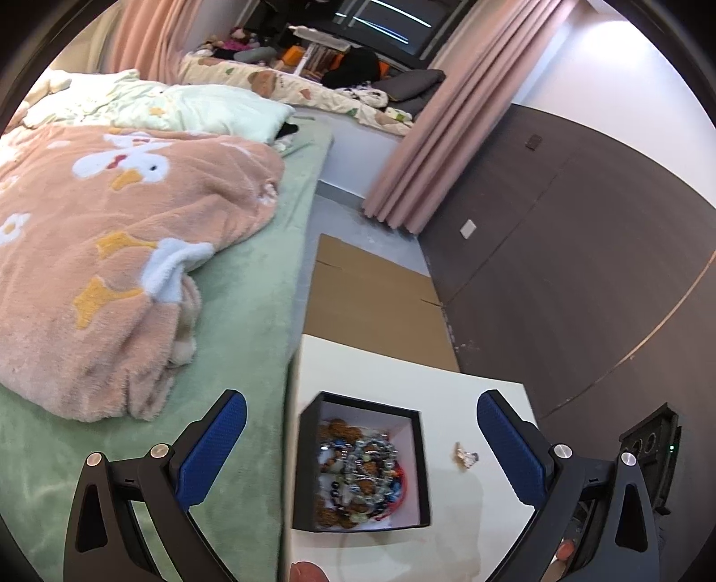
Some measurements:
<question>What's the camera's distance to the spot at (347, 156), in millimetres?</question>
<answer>Around 1454 millimetres</answer>
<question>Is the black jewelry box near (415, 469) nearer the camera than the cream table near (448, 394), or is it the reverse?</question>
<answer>The black jewelry box</answer>
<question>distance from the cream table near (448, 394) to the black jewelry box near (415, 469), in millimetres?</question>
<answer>Around 170 millimetres</answer>
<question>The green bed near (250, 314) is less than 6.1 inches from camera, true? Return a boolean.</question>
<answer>False</answer>
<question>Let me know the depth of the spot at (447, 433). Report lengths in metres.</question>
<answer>Around 0.322 metres</answer>
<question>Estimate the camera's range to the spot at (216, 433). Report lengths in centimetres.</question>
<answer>Around 7.9 centimetres</answer>
